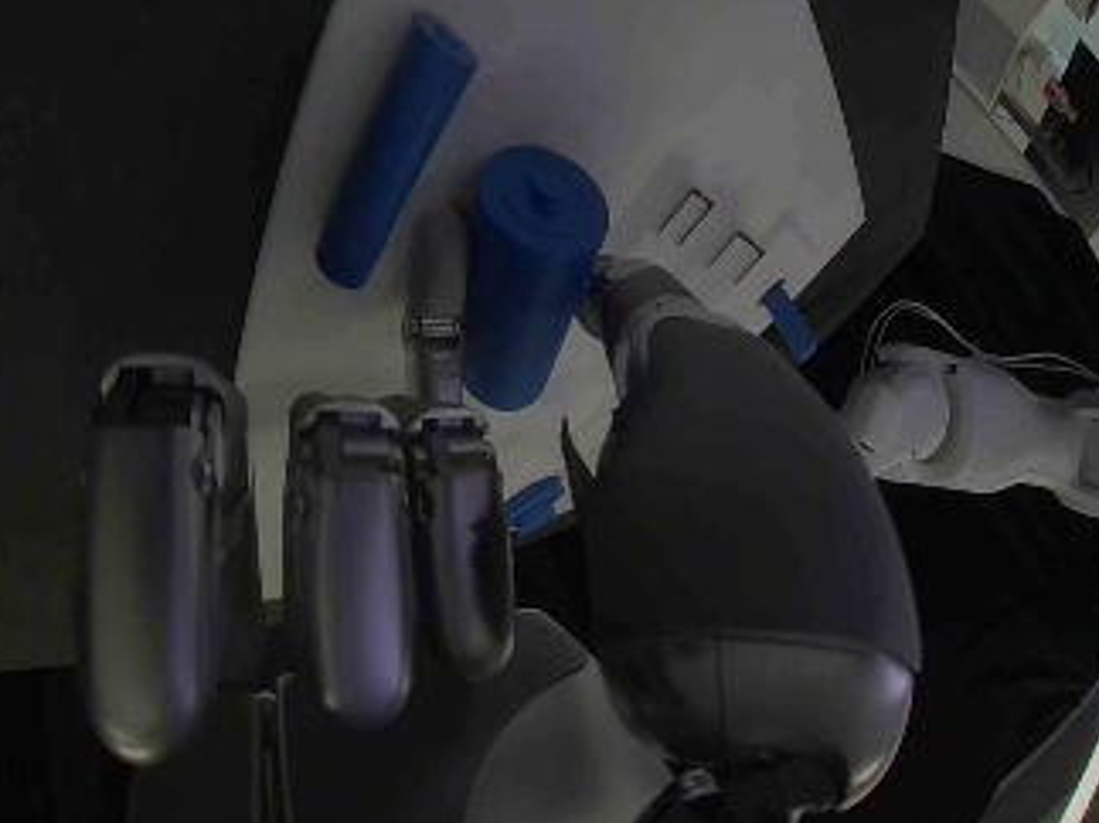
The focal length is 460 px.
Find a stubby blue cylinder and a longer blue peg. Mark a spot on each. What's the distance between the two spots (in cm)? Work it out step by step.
Stubby blue cylinder: at (529, 270), depth ≈ 10.4 cm
Longer blue peg: at (392, 147), depth ≈ 8.1 cm
Gap in the image plane ≈ 3.1 cm
Depth gap = 10.4 - 8.1 = 2.3 cm
Straight-line distance = sqrt(gap in the image plane^2 + depth gap^2) = sqrt(3.1^2 + 2.3^2) = 3.9 cm
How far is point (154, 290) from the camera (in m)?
0.095
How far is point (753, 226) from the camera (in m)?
0.208
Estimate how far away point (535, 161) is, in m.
0.109
